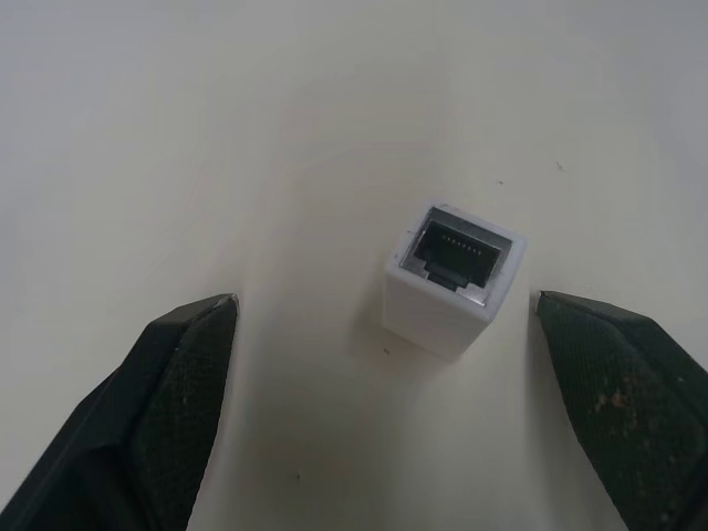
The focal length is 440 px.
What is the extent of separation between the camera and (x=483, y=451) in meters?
0.094

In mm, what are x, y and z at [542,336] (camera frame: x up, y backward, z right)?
(-17, -103, 45)

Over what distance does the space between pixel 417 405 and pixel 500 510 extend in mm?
27

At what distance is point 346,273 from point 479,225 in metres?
0.042

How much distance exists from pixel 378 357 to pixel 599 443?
0.155ft

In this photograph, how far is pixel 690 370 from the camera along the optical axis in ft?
0.206

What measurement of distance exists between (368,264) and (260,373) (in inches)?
1.50

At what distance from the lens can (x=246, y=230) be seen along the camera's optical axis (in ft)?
0.398

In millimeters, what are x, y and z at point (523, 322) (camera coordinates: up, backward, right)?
(-13, -105, 41)

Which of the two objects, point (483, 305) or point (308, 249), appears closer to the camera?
point (483, 305)

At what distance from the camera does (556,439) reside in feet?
0.308

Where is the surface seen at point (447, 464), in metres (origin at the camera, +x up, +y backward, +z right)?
(-0.043, -0.094, 0.020)

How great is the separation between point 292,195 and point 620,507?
101mm

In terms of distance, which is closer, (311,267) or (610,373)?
(610,373)

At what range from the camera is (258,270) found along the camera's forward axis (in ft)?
0.380

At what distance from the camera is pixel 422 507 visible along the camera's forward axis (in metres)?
0.090

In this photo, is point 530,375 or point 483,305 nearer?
point 483,305

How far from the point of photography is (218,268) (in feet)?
0.384

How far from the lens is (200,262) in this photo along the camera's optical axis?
0.388ft

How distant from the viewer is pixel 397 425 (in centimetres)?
9.7
